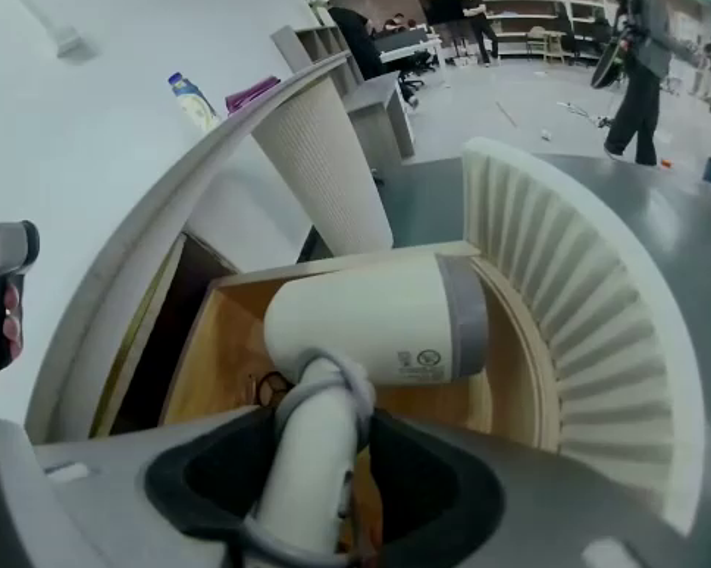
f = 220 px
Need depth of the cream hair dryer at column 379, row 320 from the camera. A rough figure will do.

4 in

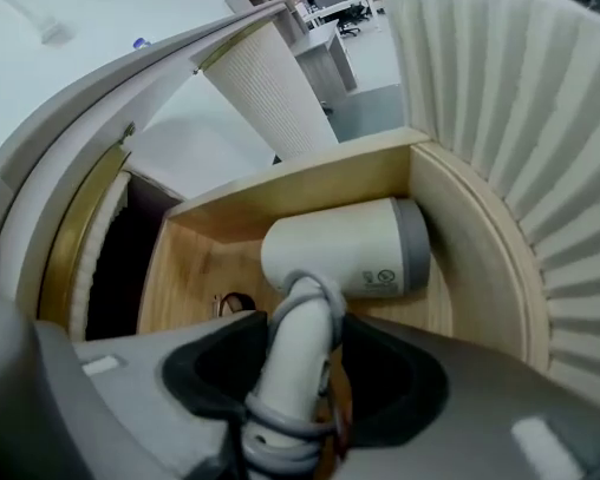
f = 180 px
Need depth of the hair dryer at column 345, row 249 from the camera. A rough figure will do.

4 in

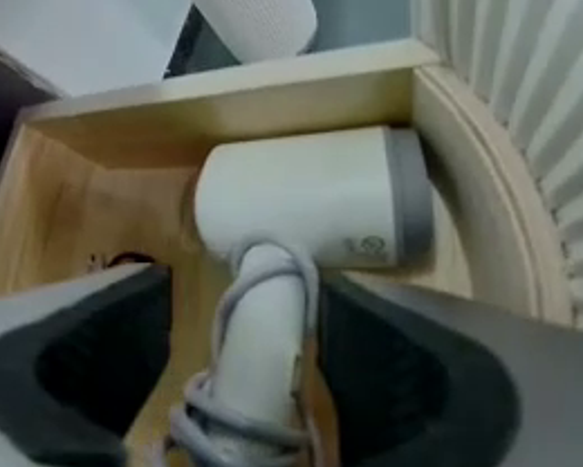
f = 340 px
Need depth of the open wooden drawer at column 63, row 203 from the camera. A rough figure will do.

10 in

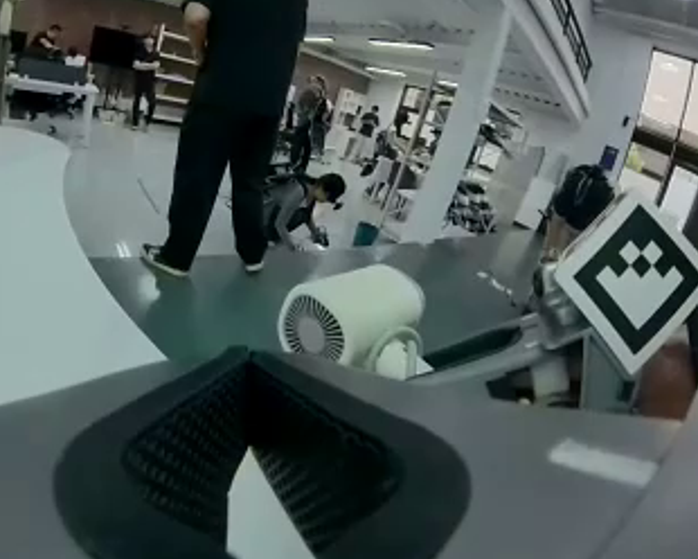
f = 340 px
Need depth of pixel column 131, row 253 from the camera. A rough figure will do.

76 in

